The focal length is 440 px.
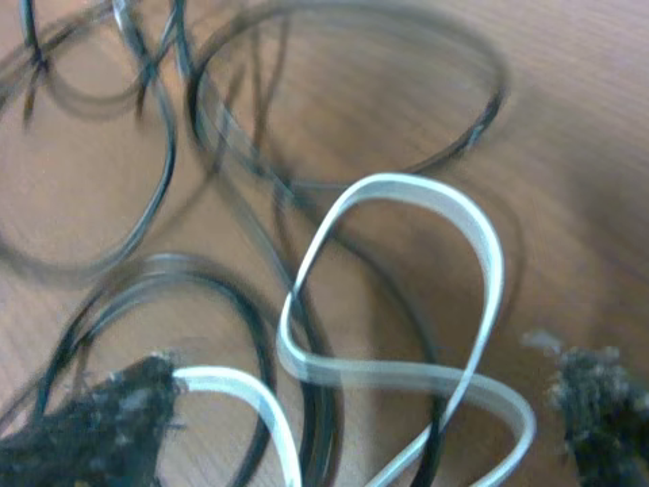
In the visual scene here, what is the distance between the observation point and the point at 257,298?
8.03 inches

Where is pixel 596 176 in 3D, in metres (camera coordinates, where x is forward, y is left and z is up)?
(0.192, -0.125, 0.031)

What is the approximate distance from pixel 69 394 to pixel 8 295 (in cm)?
7.2

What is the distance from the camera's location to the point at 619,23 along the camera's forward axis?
8.97 inches

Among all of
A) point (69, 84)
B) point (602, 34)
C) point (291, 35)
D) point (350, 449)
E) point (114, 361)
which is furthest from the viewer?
point (69, 84)

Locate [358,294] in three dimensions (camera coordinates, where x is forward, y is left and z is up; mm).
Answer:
(194, -16, -22)

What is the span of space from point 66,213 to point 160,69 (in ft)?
0.361

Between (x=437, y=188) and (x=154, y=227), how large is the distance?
0.480 feet

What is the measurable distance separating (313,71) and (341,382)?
0.180 metres

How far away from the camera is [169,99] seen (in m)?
0.278

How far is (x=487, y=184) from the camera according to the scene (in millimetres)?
203

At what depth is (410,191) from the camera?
21.1 centimetres

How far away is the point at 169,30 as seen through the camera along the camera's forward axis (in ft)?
1.015

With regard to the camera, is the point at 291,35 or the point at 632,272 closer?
the point at 632,272

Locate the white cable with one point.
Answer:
(392, 190)

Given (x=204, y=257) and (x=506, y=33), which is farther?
(x=506, y=33)

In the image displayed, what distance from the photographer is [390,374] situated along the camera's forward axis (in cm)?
17.6

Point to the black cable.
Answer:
(64, 273)

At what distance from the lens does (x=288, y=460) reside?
170mm
